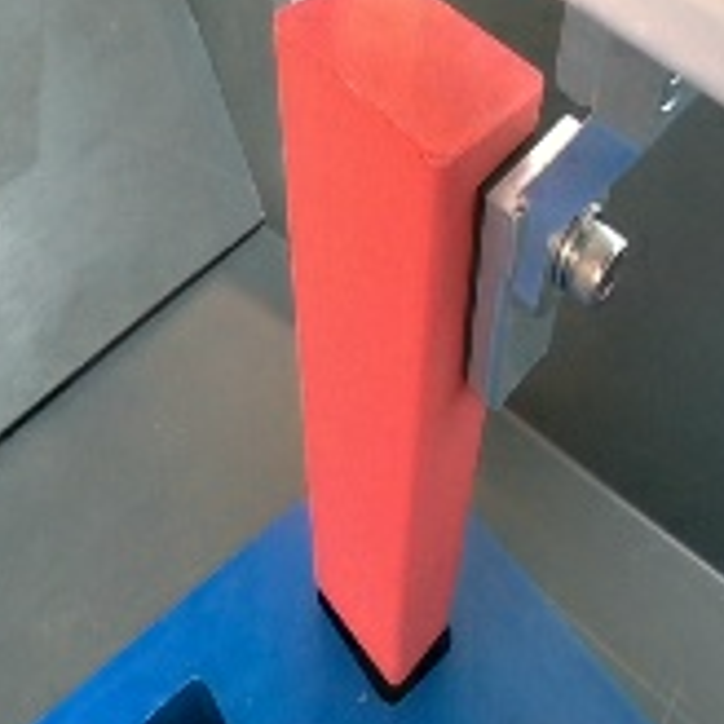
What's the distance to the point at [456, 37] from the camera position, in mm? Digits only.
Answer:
115
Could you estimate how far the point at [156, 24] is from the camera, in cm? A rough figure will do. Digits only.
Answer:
42
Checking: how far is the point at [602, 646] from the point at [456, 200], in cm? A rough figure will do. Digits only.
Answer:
21
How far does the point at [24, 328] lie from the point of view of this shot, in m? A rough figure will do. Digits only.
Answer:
0.36
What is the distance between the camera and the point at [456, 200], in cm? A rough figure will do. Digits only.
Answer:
11
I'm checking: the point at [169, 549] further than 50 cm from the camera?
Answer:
No
